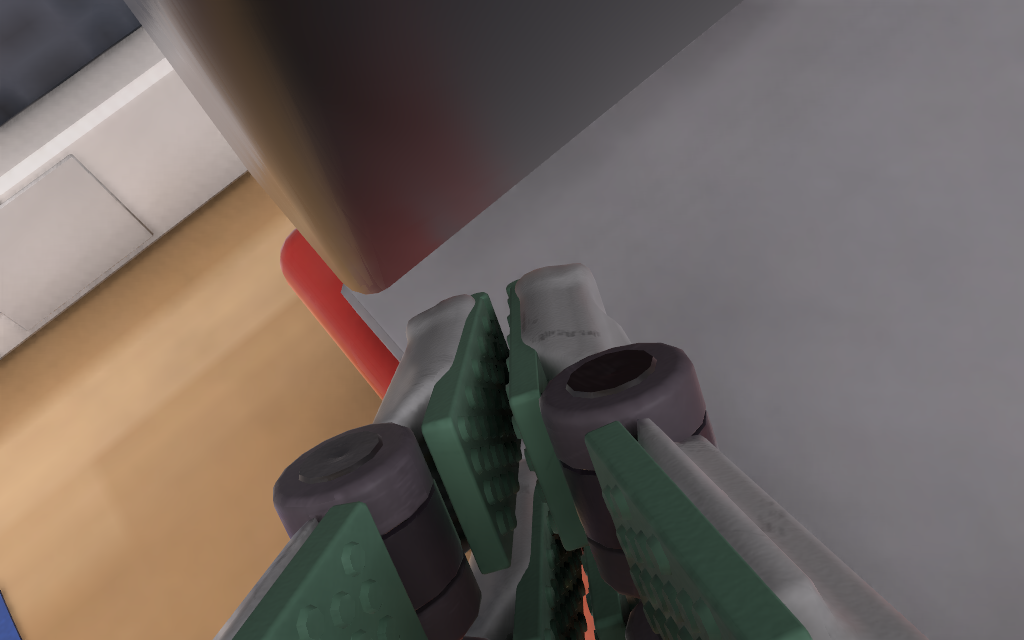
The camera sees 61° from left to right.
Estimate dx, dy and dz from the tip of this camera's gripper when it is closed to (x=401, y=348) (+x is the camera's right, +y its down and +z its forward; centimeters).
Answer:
(-3.2, -1.5, 8.3)

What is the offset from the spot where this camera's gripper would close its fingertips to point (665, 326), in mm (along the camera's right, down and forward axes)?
(29, -21, 67)

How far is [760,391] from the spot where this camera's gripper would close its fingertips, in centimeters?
7.0

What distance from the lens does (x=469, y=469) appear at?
3.71 inches

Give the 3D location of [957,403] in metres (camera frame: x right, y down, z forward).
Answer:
(0.086, 0.016, 0.167)

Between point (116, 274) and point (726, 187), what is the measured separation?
0.306 m

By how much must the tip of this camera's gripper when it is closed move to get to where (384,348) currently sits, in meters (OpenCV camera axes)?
(-0.039, -0.015, 0.105)

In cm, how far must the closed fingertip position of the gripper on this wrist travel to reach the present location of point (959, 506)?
8.3

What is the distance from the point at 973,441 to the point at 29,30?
1.198 feet

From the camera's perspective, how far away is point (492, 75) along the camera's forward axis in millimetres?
101

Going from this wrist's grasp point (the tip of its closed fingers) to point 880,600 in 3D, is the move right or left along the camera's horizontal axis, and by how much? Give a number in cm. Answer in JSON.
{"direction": "right", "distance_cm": 1.8}

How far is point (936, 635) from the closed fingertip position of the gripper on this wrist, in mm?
77

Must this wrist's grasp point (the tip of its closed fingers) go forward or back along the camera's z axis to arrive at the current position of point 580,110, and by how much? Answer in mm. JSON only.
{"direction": "forward", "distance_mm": 21}

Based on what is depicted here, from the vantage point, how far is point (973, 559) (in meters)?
0.152

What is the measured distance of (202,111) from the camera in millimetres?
379

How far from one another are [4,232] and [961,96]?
0.349 m

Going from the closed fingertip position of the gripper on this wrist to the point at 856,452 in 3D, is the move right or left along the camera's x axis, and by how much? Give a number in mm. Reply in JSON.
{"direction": "right", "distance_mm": 61}

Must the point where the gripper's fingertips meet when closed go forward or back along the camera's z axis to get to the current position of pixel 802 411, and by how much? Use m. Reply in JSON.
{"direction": "forward", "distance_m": 0.048}

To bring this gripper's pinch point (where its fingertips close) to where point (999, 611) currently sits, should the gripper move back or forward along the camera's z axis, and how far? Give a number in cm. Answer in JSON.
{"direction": "forward", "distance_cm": 2.0}

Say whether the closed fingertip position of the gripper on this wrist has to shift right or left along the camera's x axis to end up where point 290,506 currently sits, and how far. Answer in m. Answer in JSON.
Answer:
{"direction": "left", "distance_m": 0.027}
